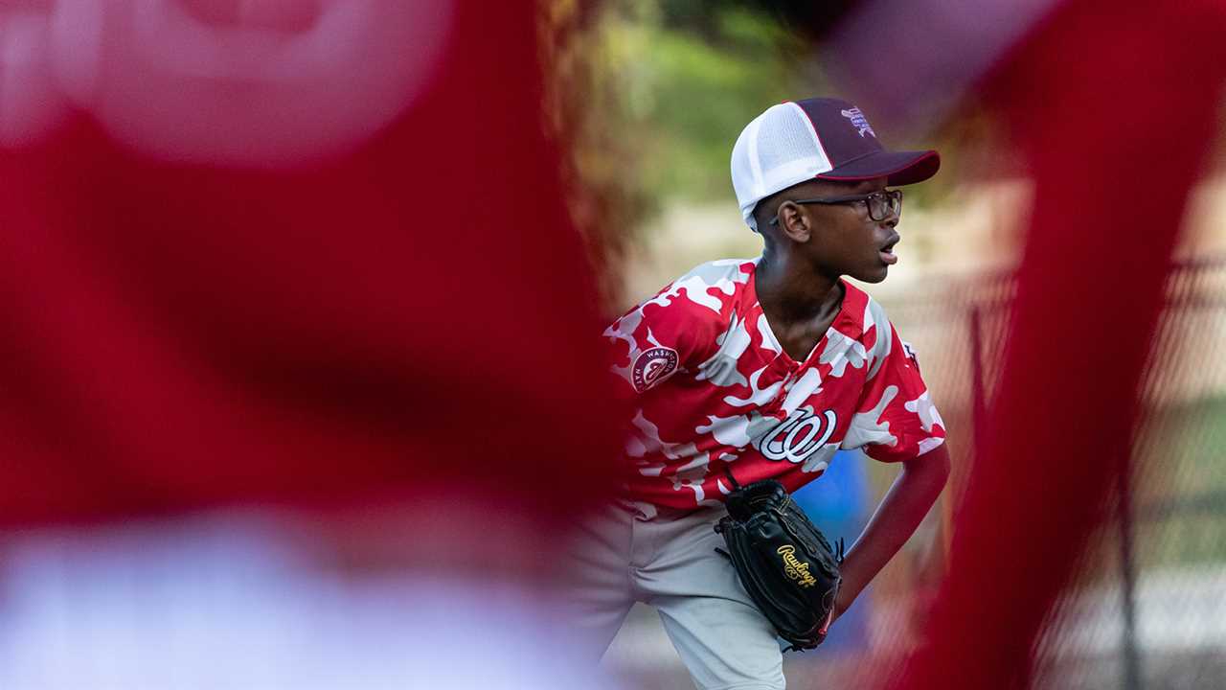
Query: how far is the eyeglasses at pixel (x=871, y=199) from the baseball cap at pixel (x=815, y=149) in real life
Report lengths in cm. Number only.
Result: 9.1
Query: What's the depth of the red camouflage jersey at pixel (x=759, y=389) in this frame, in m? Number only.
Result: 2.606
